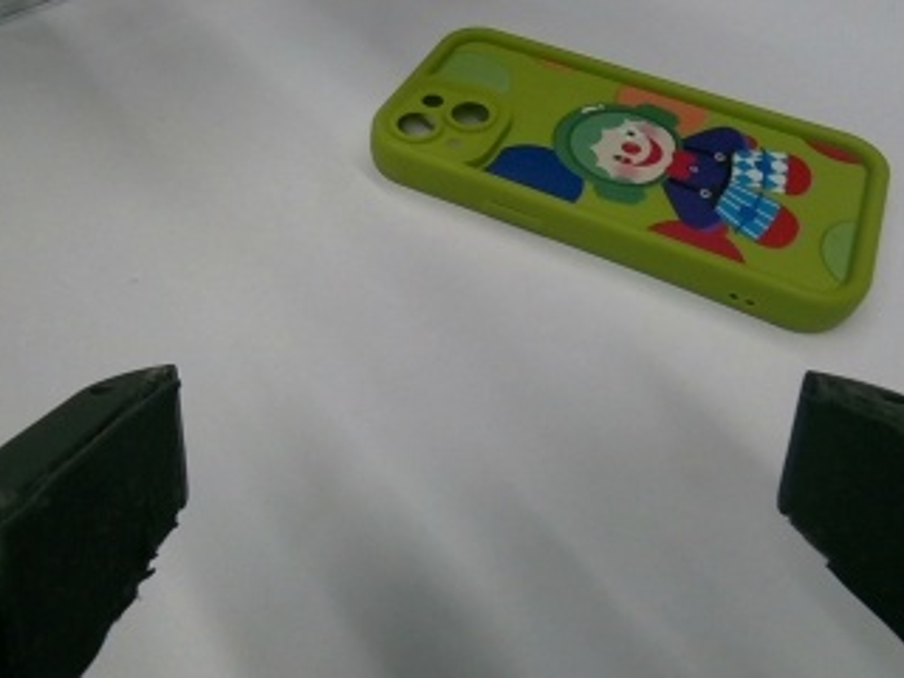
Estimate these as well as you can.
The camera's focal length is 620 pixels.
[request] Along the viewing direction, how far away is the phone case at [704, 190], in mm? No need to be exact.
[reply] Close to 182 mm.
[request] What length does the phone case at [704, 190] have, in mm? No need to be exact.
[reply] That's around 150 mm.
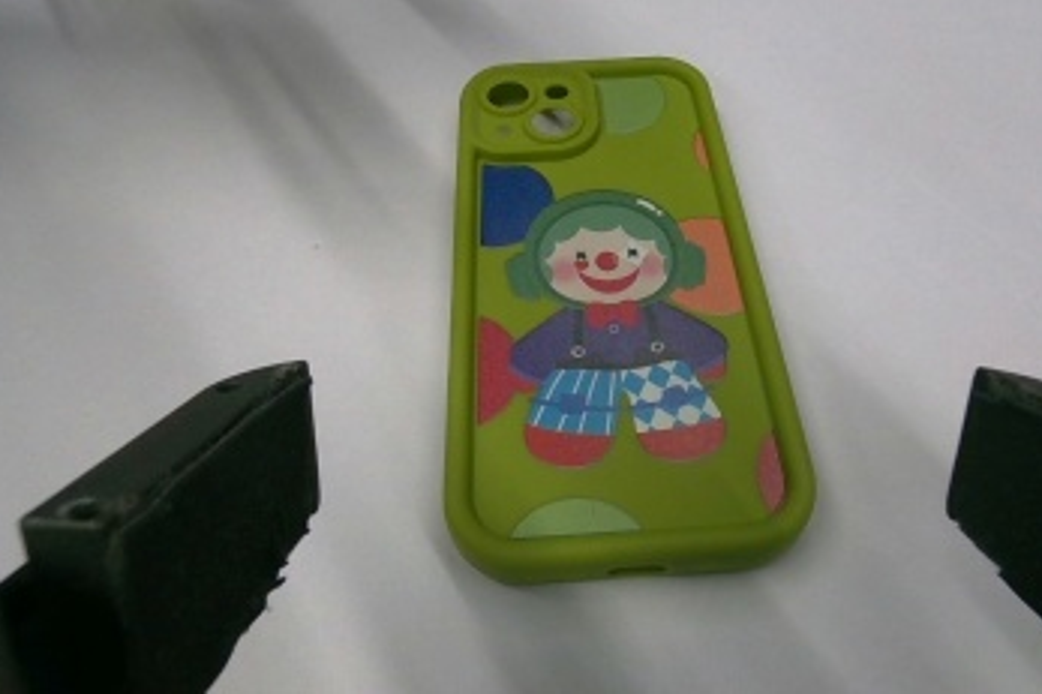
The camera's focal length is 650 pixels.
[request] Along the viewing direction, how far away is the phone case at [626, 467], in mm? No need to be exact.
[reply] Close to 135 mm.
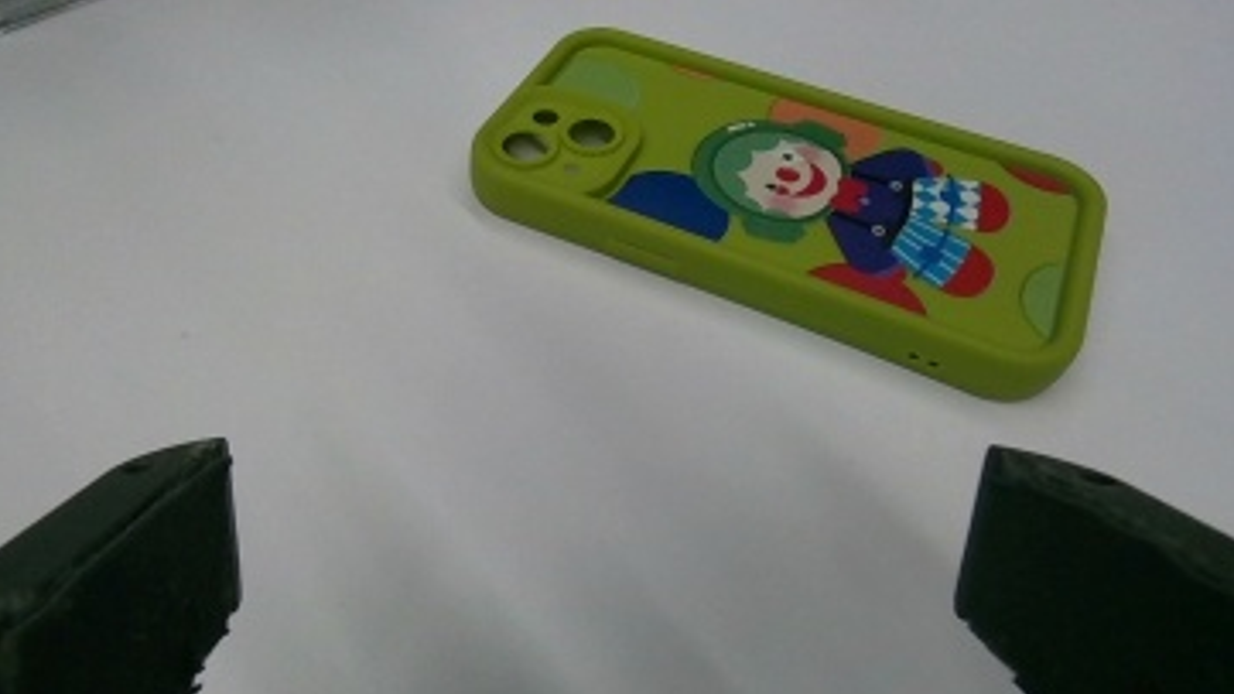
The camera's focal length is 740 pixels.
[request] Along the viewing direction, how far away is the phone case at [897, 230], in mm? No need to be exact.
[reply] Close to 179 mm.
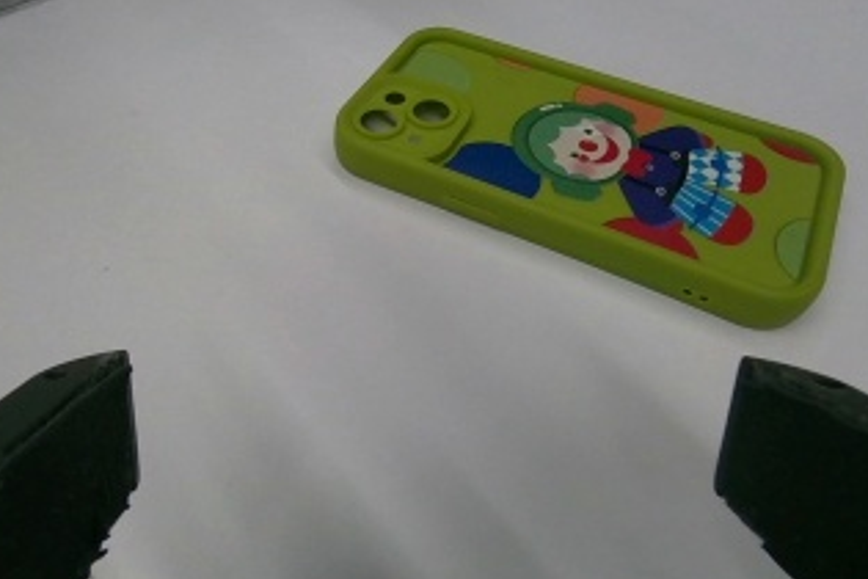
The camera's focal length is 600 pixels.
[request] Along the viewing direction, how far away is the phone case at [682, 194], in mm? No need to be exact.
[reply] Close to 179 mm.
